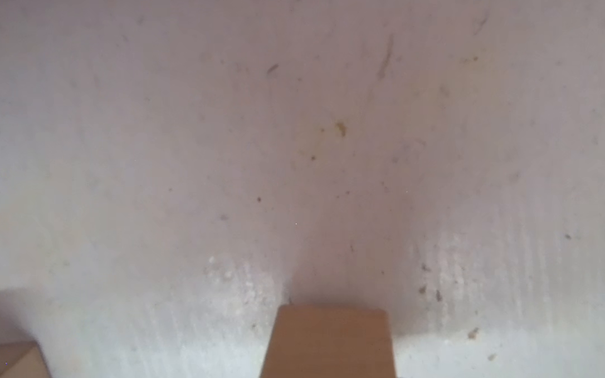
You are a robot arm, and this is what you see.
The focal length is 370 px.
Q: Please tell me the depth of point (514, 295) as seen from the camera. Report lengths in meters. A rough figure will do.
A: 0.10
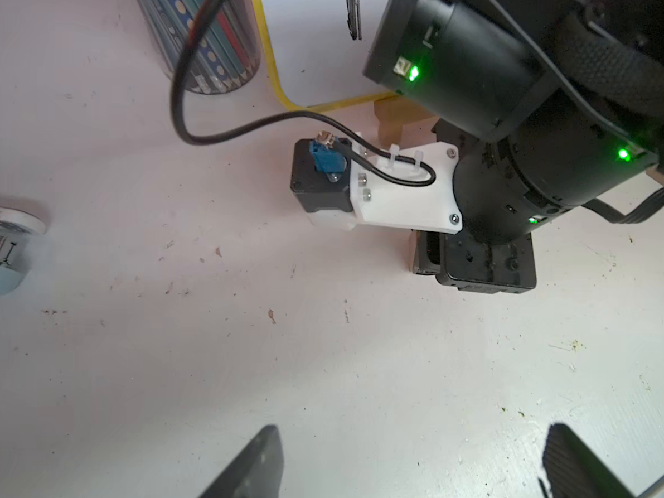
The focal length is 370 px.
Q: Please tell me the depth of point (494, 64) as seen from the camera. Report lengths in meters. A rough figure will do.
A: 0.12
